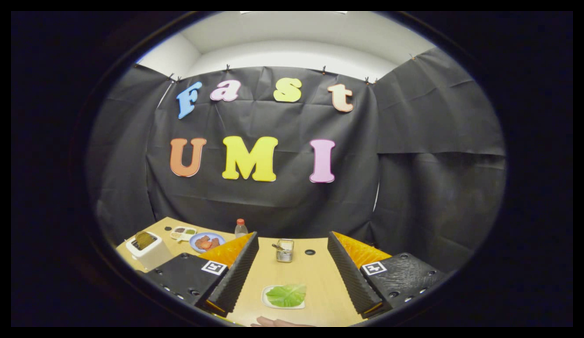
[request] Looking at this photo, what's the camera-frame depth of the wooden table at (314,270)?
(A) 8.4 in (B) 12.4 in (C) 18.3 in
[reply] C
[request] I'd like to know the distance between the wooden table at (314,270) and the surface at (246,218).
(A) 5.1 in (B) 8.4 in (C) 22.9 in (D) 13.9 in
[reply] C
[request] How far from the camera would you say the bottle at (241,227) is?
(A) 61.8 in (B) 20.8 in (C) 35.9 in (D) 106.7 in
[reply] B
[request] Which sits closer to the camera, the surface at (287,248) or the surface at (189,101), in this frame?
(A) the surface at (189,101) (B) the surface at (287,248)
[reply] B
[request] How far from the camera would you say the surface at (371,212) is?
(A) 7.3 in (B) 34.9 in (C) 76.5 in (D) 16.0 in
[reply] B
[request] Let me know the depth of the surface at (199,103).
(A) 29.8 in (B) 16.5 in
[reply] A
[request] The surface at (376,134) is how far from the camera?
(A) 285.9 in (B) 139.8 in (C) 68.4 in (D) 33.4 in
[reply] D
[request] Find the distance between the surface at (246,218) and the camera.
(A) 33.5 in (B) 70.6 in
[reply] A
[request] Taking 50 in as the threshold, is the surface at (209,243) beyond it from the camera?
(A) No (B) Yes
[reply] A
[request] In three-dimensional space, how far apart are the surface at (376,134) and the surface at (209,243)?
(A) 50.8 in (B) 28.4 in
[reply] A
